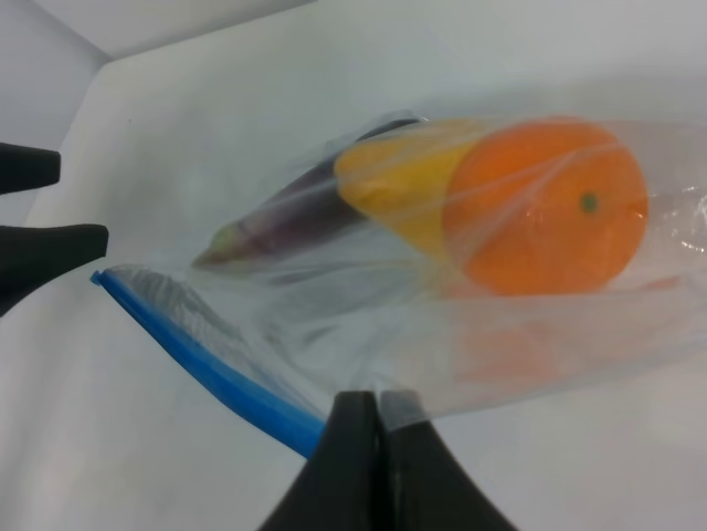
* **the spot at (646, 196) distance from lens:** 31.0 cm
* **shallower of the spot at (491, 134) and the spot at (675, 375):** The spot at (675, 375)
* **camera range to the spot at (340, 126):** 46.0 cm
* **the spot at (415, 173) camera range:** 38.2 cm
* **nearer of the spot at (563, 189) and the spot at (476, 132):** The spot at (563, 189)
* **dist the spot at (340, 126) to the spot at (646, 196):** 21.7 cm
